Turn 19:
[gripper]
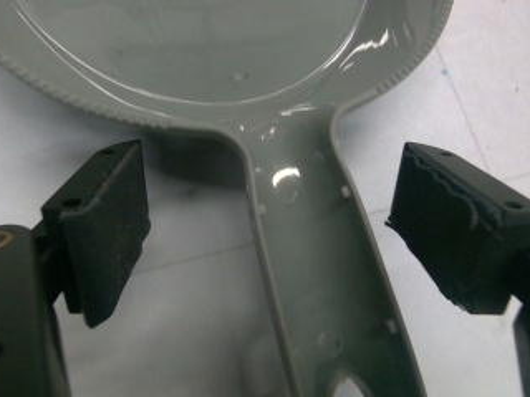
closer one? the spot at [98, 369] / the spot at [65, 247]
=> spot at [65, 247]
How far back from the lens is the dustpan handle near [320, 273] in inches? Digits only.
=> 3.5
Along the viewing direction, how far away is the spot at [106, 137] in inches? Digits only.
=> 4.8
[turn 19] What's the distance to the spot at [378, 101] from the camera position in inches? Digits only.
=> 5.7
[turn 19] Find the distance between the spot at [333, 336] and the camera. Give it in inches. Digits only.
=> 3.3
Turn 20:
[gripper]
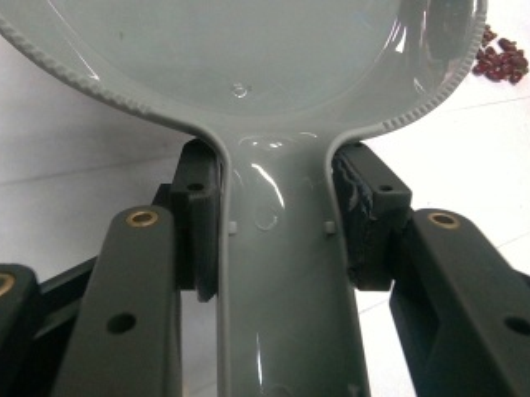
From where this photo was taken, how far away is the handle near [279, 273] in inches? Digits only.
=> 3.5
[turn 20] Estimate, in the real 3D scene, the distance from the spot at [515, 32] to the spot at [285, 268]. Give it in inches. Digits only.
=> 15.1
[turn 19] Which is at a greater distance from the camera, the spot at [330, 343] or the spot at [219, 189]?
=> spot at [219, 189]
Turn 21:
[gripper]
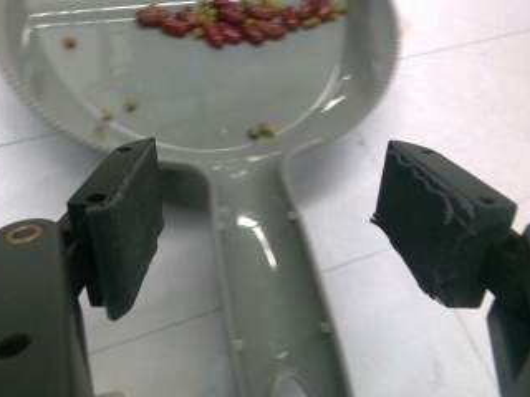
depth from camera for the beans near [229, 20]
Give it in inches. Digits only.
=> 7.1
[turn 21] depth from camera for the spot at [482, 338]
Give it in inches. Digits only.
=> 5.5
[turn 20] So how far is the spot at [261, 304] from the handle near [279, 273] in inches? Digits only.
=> 0.4
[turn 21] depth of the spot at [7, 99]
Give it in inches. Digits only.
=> 6.2
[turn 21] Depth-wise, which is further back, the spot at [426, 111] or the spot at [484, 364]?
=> spot at [426, 111]
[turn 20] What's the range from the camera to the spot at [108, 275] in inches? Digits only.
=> 2.4
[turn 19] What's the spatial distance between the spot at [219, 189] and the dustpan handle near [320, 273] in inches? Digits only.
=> 2.0
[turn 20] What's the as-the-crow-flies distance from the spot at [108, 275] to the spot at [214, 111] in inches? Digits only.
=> 3.0
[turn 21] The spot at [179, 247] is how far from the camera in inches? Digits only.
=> 5.5
